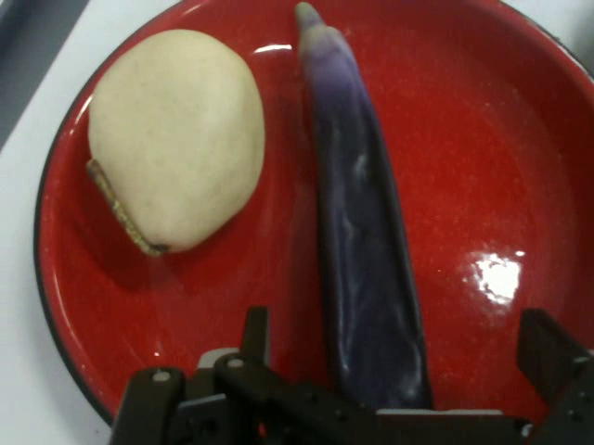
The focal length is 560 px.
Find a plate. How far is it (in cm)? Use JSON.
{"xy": [483, 120], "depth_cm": 26.7}
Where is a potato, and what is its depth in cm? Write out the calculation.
Position in the image: (172, 140)
Edges: (126, 52), (230, 219)
Size in pixels = √((230 − 126)² + (219 − 52)²) = 197 px
True size ≈ 7.7 cm
Depth = focal length × true size ÷ size in pixels = 560 × 7.7 ÷ 197 = 21.9 cm
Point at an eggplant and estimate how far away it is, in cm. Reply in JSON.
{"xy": [367, 240], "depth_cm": 21.2}
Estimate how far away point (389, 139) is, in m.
0.268
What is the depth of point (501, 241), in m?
0.246
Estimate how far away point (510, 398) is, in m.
0.220
